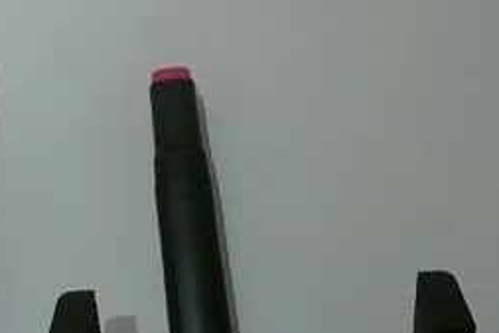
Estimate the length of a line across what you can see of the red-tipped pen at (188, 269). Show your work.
Actual span: about 1.4 cm
Opposite edges: (165, 272), (223, 266)
Span in pixels = sqrt((223 - 165)^2 + (272 - 266)^2) = 58 px
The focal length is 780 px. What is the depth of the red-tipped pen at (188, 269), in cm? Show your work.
Distance = focal length * actual span / span in pixels = 780 * 1.4 / 58 = 18.8 cm
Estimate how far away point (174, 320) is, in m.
0.182
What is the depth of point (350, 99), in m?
0.227
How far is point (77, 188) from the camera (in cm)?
21.5
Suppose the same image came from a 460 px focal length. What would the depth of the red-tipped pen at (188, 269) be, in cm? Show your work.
Distance = focal length * actual span / span in pixels = 460 * 1.4 / 58 = 11.1 cm
